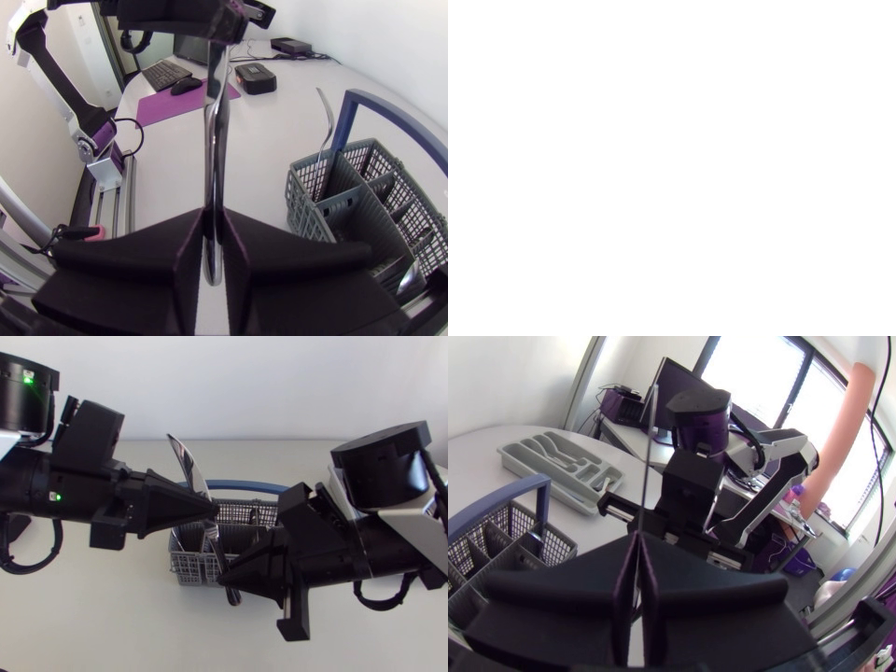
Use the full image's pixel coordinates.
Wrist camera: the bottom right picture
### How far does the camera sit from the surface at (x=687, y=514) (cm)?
18.6

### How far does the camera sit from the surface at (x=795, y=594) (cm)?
205.4

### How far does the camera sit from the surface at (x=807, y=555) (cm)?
255.3

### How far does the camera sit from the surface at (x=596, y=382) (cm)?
135.1

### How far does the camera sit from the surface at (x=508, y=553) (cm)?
22.3

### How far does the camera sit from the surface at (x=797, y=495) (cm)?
200.2

